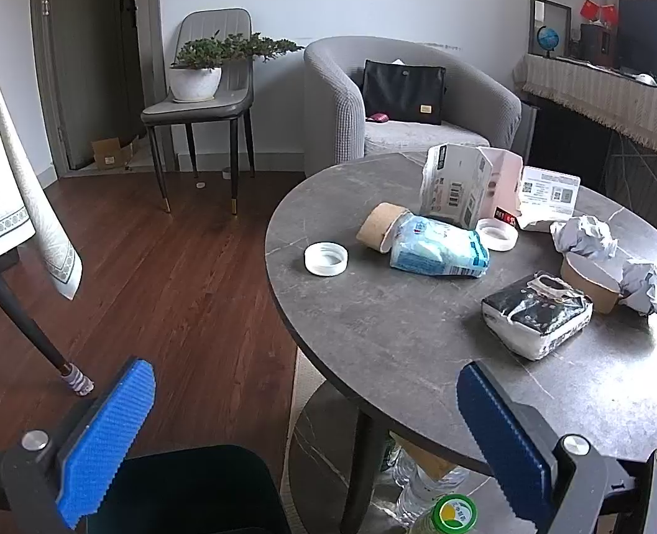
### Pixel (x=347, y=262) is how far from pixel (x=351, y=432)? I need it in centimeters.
39.0 centimeters.

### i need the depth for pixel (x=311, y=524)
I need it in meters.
0.442 meters.

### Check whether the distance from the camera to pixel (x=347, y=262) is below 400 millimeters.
Yep.

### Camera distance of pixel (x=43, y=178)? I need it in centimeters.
176.4 centimeters.

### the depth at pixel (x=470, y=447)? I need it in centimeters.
16.1 centimeters.

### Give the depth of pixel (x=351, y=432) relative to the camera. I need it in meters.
0.571 meters.

